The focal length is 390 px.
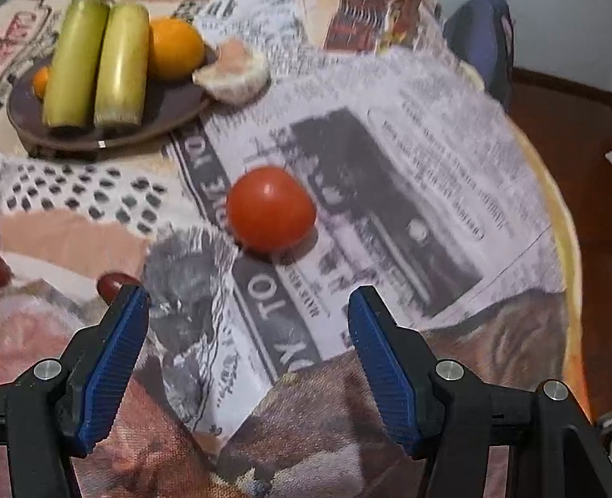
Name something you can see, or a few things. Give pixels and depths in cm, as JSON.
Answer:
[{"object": "red tomato", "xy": [271, 209], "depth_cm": 20.0}]

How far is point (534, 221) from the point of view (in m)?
0.26

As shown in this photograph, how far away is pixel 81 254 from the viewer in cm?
20.1

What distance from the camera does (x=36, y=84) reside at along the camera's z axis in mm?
247

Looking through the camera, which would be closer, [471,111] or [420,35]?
[471,111]

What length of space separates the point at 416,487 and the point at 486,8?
141.4 centimetres

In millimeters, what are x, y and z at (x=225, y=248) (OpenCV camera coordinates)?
(-47, 0, 226)

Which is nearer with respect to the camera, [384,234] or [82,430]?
[82,430]

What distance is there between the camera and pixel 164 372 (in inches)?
7.09

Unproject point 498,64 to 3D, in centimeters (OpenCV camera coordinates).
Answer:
(70.0, -60.5, 112.6)

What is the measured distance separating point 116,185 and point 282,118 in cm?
13.2

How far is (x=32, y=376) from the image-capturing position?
66 mm

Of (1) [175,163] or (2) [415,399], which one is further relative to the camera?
(1) [175,163]

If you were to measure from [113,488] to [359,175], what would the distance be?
23.3 centimetres

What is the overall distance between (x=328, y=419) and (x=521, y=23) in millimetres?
1724

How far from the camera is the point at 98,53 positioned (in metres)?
0.23

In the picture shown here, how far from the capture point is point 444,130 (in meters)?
0.29

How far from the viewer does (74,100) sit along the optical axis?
0.733ft
